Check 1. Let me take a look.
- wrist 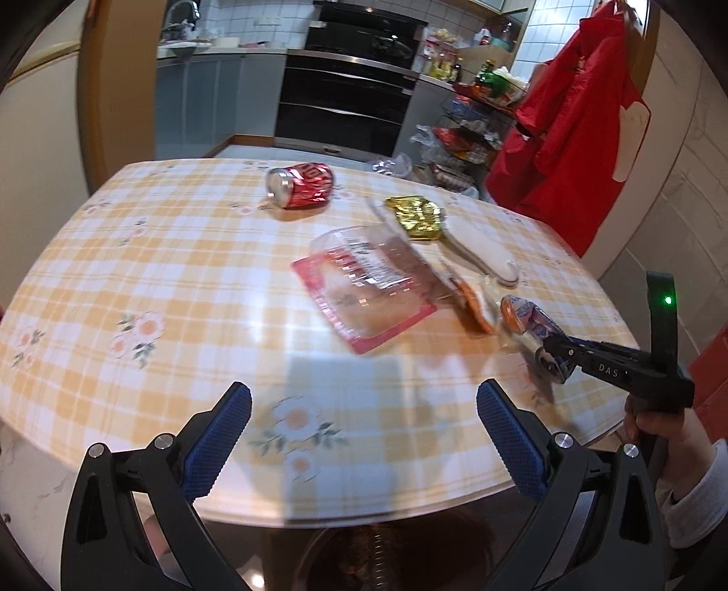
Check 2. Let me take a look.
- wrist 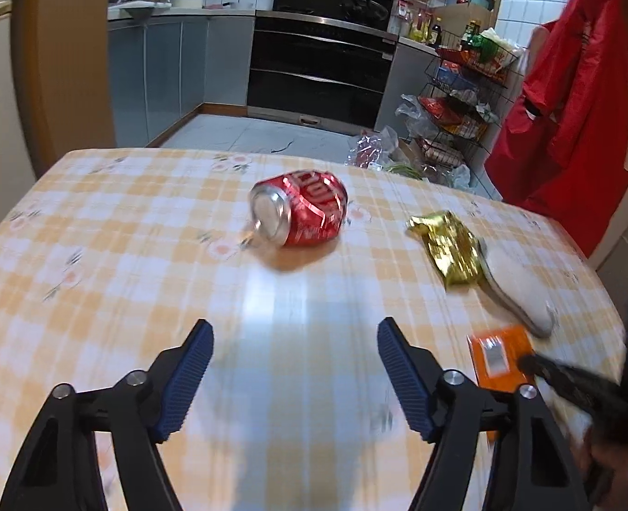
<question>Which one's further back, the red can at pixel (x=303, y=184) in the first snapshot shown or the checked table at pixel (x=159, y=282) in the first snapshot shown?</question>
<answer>the red can</answer>
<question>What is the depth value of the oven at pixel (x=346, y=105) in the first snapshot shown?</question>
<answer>63.0 in</answer>
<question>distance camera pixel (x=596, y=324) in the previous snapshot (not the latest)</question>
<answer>16.5 in</answer>
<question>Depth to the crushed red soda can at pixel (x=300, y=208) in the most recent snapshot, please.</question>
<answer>10.7 in</answer>
